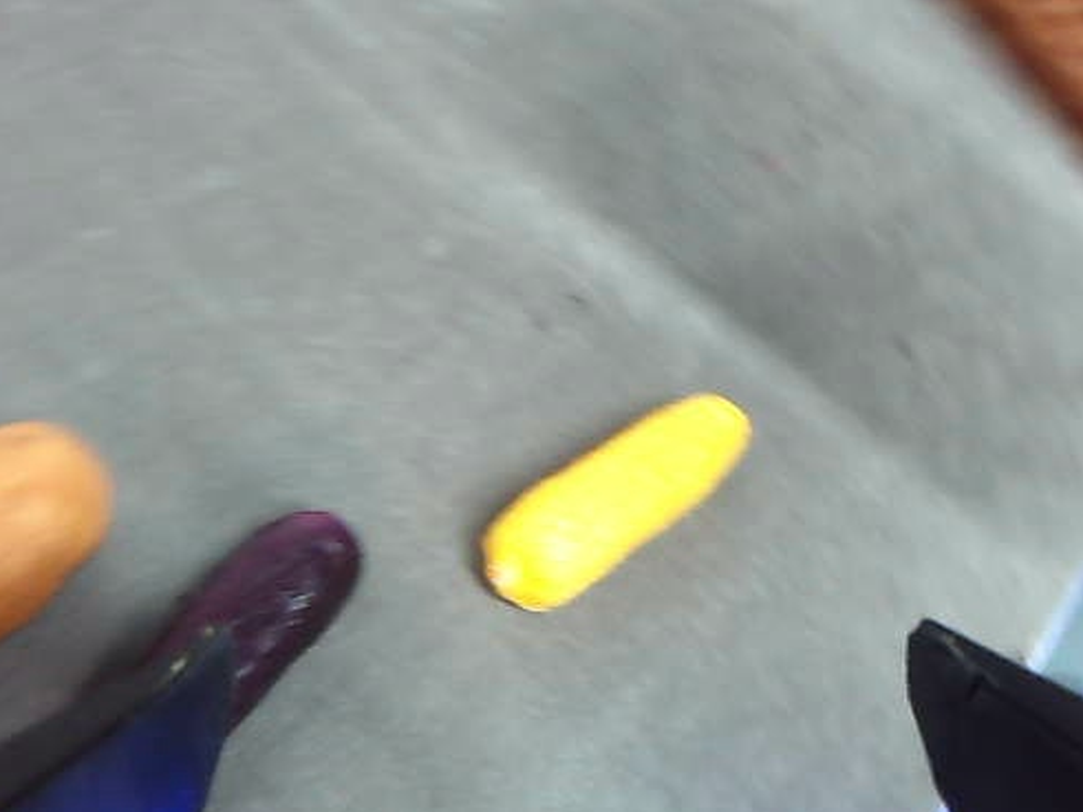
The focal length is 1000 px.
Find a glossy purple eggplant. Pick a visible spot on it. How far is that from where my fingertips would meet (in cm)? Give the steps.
Where the fingertips would meet: at (574, 658), depth ≈ 13.3 cm
Glossy purple eggplant: at (285, 581), depth ≈ 32.9 cm
Forward = object depth - fingertip depth = 32.9 - 13.3 = 19.6 cm
Right of the fingertips ≈ -9.5 cm
Down from the fingertips ≈ 1.4 cm
Straight-line distance = sqrt(forward^2 + right^2 + down^2) = sqrt(19.6^2 + (-9.5)^2 + 1.4^2) = 21.8 cm
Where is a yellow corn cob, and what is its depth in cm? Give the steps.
Location: (570, 530)
Edges: (584, 455), (648, 539)
Size in pixels = sqrt((648 - 584)^2 + (539 - 455)^2) = 106 px
True size ≈ 4.0 cm
Depth = focal length * true size / size in pixels = 1000 * 4.0 / 106 = 37.7 cm
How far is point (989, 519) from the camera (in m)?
0.450
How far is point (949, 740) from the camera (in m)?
0.119
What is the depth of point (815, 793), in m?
0.368
